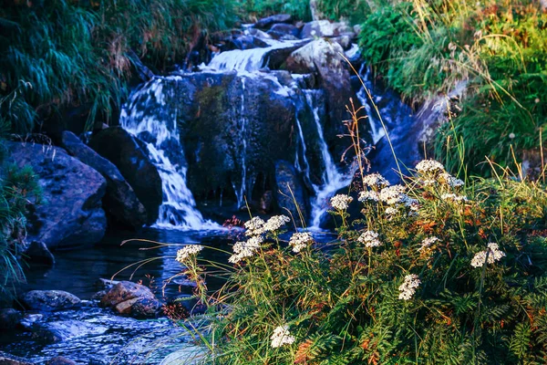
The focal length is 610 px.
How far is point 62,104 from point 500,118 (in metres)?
5.41

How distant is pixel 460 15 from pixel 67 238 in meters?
5.87

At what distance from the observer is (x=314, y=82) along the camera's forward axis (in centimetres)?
1067

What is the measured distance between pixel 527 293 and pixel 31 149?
6454mm

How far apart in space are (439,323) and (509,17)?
265 inches

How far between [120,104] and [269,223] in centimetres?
752

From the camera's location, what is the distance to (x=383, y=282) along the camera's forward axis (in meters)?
2.37

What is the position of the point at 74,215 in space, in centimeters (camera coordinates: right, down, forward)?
(-231, 39, 711)

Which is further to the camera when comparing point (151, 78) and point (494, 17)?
point (151, 78)

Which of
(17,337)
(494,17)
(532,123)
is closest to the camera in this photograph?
(17,337)

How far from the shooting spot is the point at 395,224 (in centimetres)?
259

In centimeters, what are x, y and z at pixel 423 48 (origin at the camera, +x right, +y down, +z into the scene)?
(213, -190, 873)

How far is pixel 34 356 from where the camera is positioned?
149 inches

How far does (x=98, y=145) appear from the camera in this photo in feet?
28.4

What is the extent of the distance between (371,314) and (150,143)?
754 cm

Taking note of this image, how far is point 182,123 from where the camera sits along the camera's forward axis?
963cm

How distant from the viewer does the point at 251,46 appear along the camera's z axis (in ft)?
40.1

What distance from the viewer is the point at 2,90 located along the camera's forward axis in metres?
6.78

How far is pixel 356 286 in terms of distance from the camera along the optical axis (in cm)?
241

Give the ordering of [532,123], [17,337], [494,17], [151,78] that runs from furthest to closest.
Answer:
[151,78] → [494,17] → [532,123] → [17,337]

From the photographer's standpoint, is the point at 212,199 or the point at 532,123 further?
the point at 212,199

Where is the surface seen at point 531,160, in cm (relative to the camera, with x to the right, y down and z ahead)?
(288, -25, 687)

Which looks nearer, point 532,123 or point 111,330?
point 111,330
